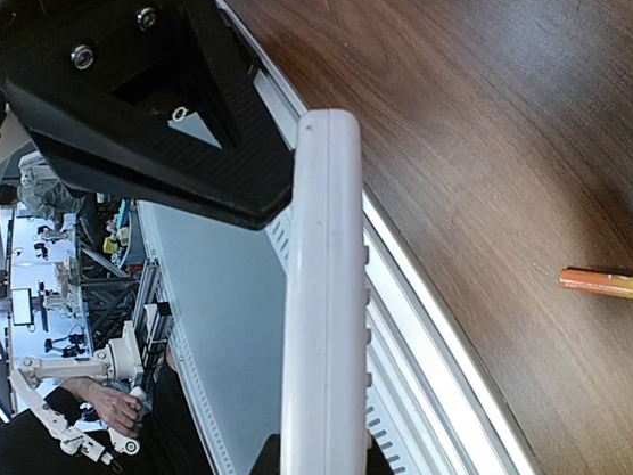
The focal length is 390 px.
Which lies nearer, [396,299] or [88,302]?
[396,299]

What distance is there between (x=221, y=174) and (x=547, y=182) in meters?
0.18

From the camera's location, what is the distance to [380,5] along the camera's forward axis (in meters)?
0.27

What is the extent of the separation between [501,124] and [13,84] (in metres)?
0.23

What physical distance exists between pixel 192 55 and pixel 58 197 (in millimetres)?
3451

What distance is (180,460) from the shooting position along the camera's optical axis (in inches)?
30.99

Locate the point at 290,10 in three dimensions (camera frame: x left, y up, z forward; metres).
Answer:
(0.027, 0.247, 0.372)

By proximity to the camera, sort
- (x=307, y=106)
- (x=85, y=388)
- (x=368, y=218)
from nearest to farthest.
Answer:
(x=368, y=218), (x=307, y=106), (x=85, y=388)

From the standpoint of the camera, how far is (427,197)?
252mm

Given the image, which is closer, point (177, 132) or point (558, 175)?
point (177, 132)

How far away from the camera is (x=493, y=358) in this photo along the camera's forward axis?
212 millimetres

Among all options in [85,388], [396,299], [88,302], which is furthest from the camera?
[88,302]

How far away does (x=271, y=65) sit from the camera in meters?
0.40

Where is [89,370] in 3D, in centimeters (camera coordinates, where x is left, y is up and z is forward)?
(56.8, -33.1, 81.3)

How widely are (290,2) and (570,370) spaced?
42.1 centimetres

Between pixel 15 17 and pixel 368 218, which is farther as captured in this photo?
pixel 368 218

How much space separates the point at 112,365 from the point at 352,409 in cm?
97.1

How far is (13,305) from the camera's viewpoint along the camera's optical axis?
8.612 feet

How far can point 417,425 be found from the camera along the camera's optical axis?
0.25m

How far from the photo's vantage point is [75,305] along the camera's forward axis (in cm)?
273.9

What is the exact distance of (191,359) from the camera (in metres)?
0.62

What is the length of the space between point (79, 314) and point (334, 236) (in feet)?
11.29

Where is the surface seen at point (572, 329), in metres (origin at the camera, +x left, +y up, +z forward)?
(-0.138, -0.049, 0.174)
